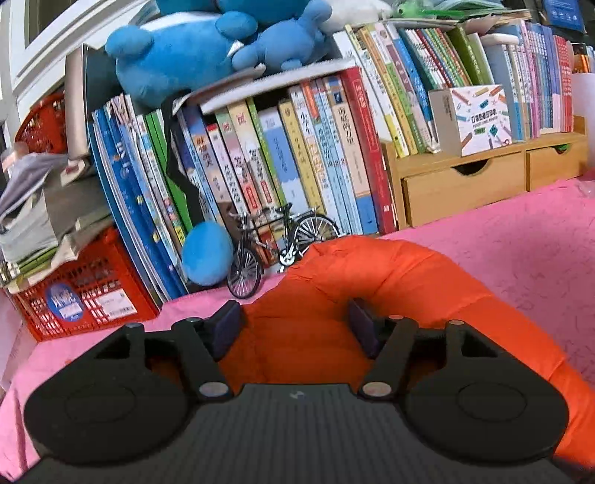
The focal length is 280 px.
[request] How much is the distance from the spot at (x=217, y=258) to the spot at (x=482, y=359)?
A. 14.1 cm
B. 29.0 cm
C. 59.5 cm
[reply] B
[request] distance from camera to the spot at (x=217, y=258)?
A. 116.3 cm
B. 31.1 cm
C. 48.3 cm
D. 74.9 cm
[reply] B
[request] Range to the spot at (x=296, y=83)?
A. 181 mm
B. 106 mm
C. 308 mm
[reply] C
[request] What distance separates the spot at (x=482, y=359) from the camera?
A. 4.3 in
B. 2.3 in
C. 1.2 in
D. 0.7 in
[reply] B
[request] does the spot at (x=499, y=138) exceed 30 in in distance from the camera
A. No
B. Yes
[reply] A
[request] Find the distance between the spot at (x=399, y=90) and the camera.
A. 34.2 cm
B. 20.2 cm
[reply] A
